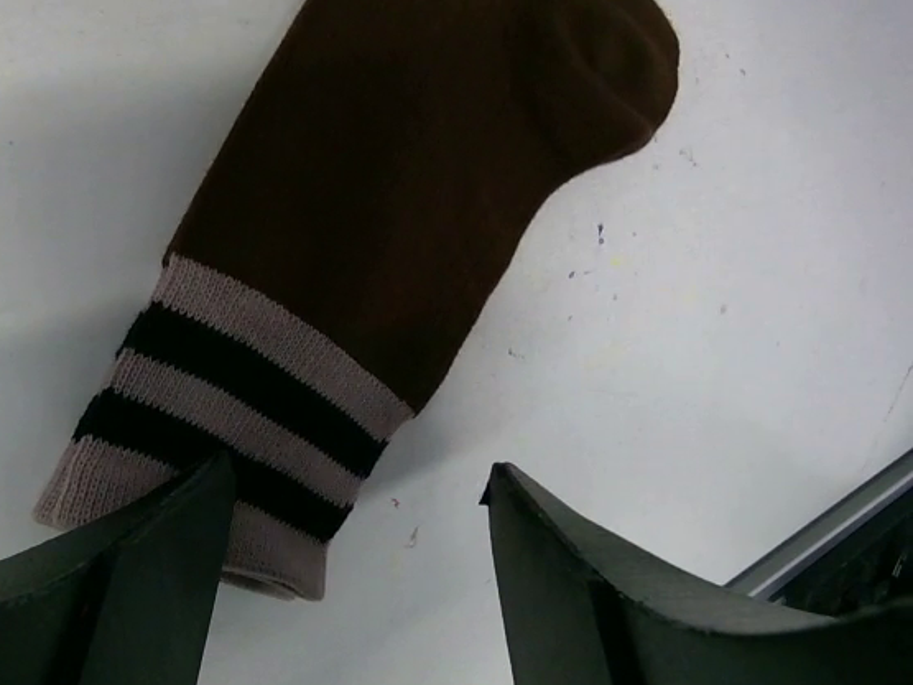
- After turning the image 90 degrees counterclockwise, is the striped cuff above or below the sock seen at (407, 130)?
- Below
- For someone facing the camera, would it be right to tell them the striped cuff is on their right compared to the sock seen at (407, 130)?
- Yes
